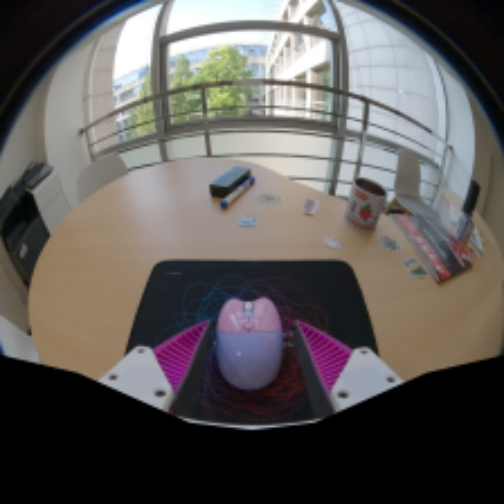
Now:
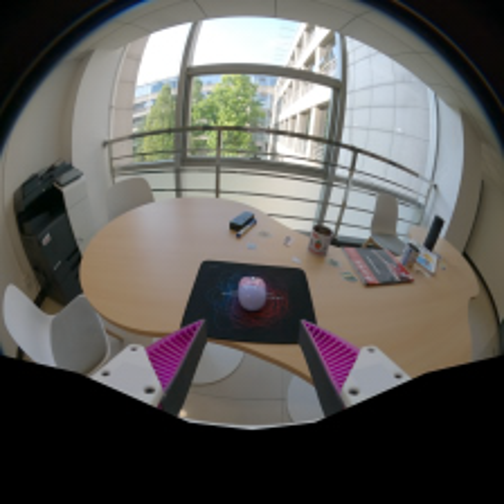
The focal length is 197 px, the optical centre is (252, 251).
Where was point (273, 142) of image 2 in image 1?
[269, 95]
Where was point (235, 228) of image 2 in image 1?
[218, 194]
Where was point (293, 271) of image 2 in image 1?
[331, 266]
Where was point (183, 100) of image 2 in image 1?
[159, 67]
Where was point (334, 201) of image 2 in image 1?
[347, 158]
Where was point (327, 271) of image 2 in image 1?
[384, 259]
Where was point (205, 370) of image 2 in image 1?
hidden
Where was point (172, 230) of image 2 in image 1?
[126, 212]
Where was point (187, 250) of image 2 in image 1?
[138, 244]
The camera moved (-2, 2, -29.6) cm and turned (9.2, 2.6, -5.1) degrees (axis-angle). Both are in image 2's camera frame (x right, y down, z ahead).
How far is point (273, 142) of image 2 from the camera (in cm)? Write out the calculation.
Same point in image 1: (269, 95)
Lens distortion: too large to triangulate
Estimated depth: about 163.8 cm
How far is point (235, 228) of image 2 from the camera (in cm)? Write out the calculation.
Same point in image 1: (218, 194)
Lens distortion: small
Without the rotation = (218, 194) rotated by (-9.2, -2.6, 5.1) degrees = (214, 224)
Shift in x = 214 - 235 = -21 px
Pixels from centre = 214 - 252 = -38 px
Depth = (focal length * move right - pixels from centre * move ahead) / shift = (197 * (-2) - (-38) * (-29.6)) / (-21) = (-394 - 1124.8) / (-21) = -1518.8 / (-21) = 72.3 cm
